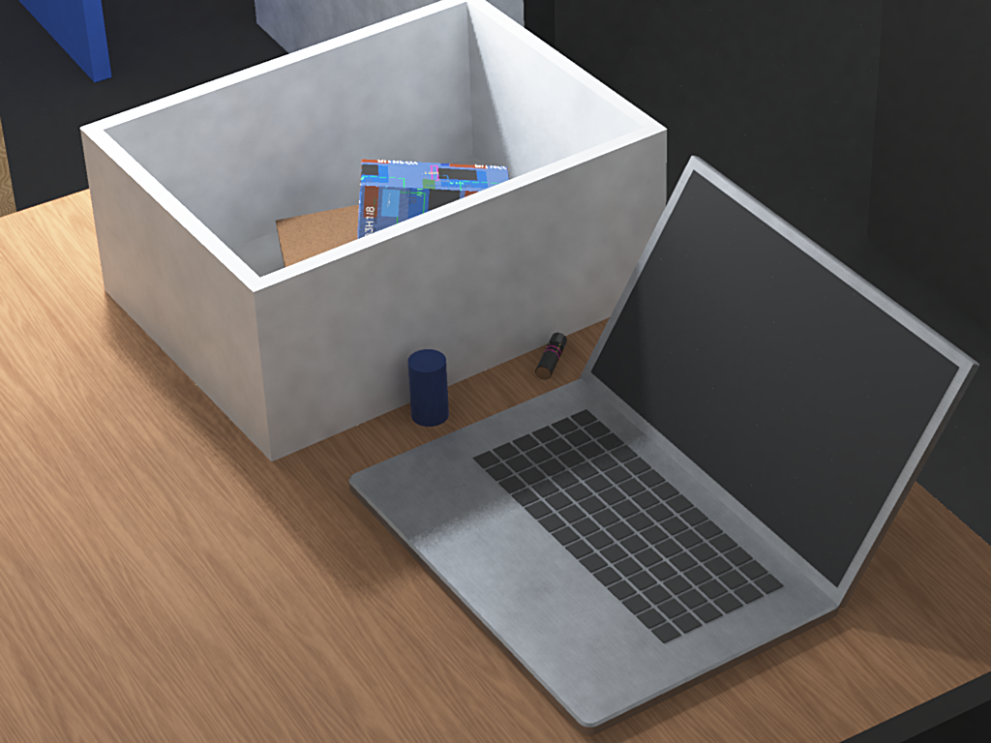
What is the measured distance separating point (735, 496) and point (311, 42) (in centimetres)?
246.0

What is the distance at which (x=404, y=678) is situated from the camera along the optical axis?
1880mm

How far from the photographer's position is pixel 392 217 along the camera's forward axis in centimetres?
217.5

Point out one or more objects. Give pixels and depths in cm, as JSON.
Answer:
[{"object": "battery", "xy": [551, 356], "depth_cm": 216.6}]

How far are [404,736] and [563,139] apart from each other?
662 millimetres

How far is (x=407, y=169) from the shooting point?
2.20 metres

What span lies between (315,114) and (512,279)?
0.946 feet

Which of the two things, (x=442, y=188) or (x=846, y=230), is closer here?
(x=442, y=188)

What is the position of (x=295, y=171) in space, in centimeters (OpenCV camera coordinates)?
(-18.2, -18.2, 232.8)

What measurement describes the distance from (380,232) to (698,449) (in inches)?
12.06

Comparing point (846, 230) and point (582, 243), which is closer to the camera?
point (582, 243)

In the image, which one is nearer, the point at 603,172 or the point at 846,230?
the point at 603,172

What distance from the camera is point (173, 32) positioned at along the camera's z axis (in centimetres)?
450.4

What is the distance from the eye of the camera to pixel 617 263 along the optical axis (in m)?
2.20

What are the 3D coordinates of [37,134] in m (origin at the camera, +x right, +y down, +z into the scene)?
(-0.760, -0.392, 4.244)

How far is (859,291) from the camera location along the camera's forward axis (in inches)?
76.25

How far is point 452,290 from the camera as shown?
2.11 metres

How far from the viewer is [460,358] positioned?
215.1cm
